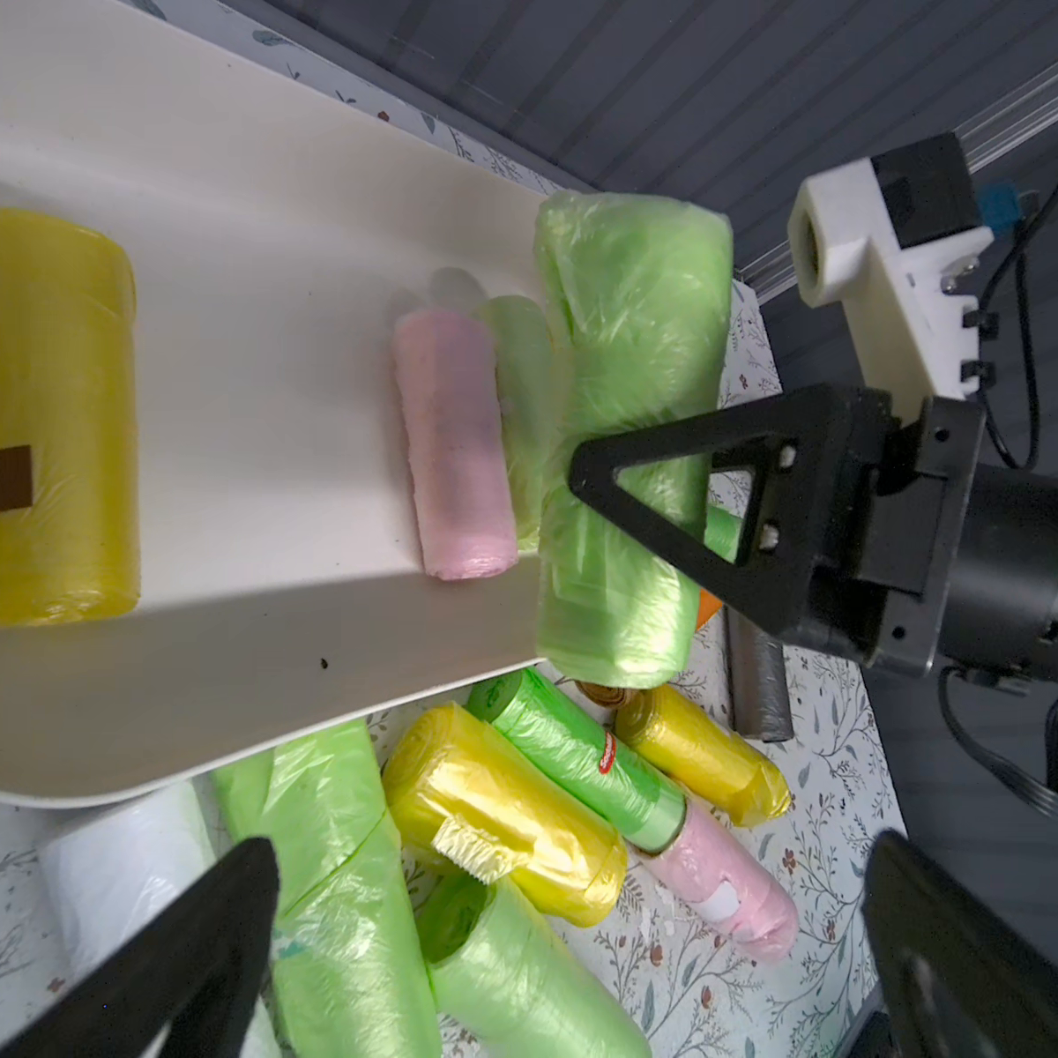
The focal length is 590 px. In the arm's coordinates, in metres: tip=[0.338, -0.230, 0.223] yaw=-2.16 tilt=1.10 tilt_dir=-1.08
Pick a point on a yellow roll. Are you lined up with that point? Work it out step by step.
Yellow roll: pixel (49, 413)
Where the gripper would land if lowered vertically: (212, 843)
Error right in the image ≈ -0.088 m
Error up in the image ≈ 0.119 m
Image right, in the arm's axes = (cos(yaw), sin(yaw)) = (cos(-2.16), sin(-2.16)) = (-0.556, -0.831)
Image up, in the arm's axes = (-sin(yaw), cos(yaw)) = (0.831, -0.556)
Move = error right × image right + error up × image up = -0.088 × (-0.556, -0.831) + 0.119 × (0.831, -0.556) = (0.148, 0.007) m
Goal = tip + move = (0.338, -0.230) + (0.148, 0.007) = (0.486, -0.223) m
Distance to move = √(0.148² + 0.007²) = 0.148 m
Lined up (within 0.02 m)? 0.148 ≥ 0.02, so no
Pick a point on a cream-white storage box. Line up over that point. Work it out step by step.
Cream-white storage box: pixel (270, 230)
Where the gripper would land if lowered vertically: (212, 843)
Error right in the image ≈ -0.037 m (measured in the arm's xy plane; from this camera angle, the point appears right of the landing spot)
Error up in the image ≈ 0.268 m
Image right, in the arm's axes = (cos(yaw), sin(yaw)) = (cos(-2.16), sin(-2.16)) = (-0.556, -0.831)
Image up, in the arm's axes = (-sin(yaw), cos(yaw)) = (0.831, -0.556)
Move = error right × image right + error up × image up = -0.037 × (-0.556, -0.831) + 0.268 × (0.831, -0.556) = (0.243, -0.118) m
Goal = tip + move = (0.338, -0.230) + (0.243, -0.118) = (0.581, -0.348) m
Distance to move = √(0.243² + (-0.118)²) = 0.270 m
Lined up already (within 0.02 m)? 0.270 ≥ 0.02, so no
